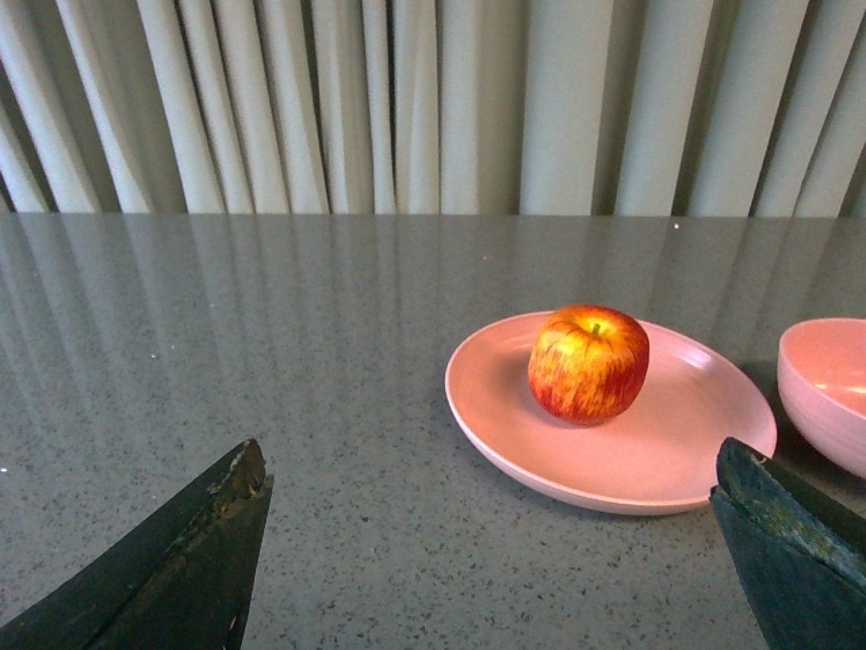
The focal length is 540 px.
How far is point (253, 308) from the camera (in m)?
0.481
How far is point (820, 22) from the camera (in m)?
0.595
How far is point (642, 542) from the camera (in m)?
0.265
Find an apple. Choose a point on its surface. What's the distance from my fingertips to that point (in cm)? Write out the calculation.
Where the fingertips would meet: at (480, 446), depth ≈ 10.2 cm
Apple: at (589, 363), depth ≈ 30.2 cm
Forward = object depth - fingertip depth = 30.2 - 10.2 = 20.0 cm
Right of the fingertips ≈ 7.9 cm
Down from the fingertips ≈ -0.4 cm
Distance = √(forward² + right² + down²) = √(20.0² + 7.9² + (-0.4)²) = 21.5 cm
